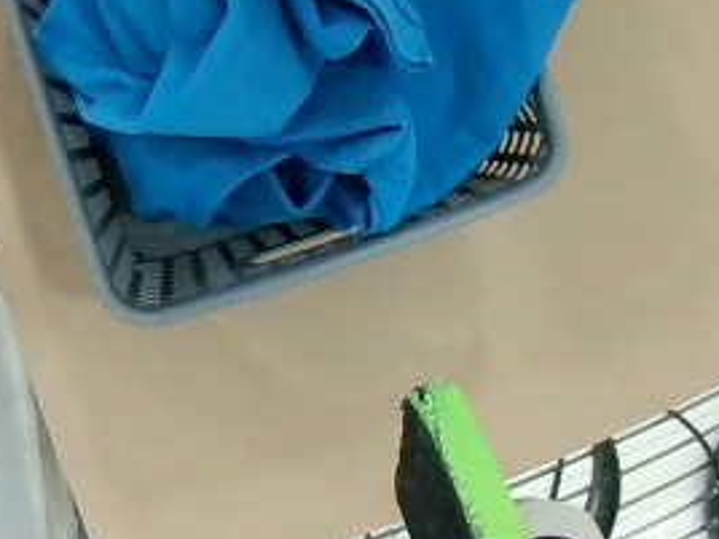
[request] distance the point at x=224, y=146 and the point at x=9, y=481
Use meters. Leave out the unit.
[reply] 0.923
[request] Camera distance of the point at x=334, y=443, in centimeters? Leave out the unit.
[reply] 57.5
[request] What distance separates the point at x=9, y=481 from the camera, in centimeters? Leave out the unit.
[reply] 118.7
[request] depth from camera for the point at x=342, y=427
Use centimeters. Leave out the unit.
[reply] 57.5
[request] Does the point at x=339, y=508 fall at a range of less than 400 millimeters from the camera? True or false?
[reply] False
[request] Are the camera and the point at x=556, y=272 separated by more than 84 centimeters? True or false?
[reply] False
